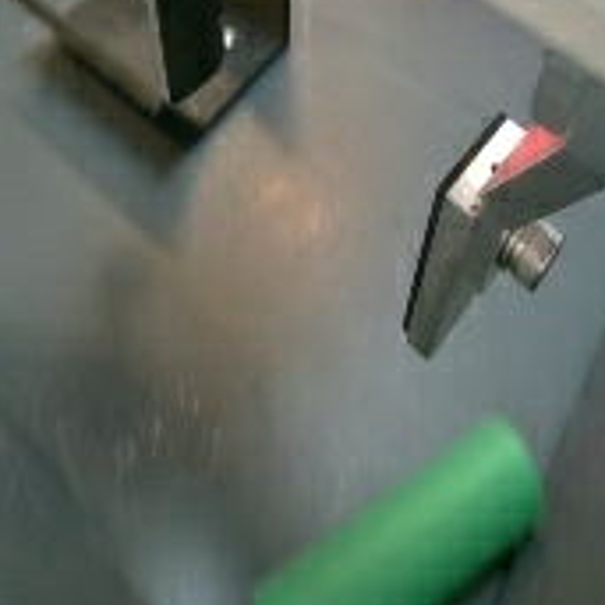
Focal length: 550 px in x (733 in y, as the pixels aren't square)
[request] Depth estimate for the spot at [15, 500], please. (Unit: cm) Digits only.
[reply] 19
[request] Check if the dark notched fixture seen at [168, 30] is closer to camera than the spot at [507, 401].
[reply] Yes.
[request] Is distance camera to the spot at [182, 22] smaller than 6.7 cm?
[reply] No.
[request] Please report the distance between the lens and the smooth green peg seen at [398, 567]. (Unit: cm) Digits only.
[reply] 18
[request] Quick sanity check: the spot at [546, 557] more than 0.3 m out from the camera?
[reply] No.
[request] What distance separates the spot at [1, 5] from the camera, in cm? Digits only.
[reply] 34
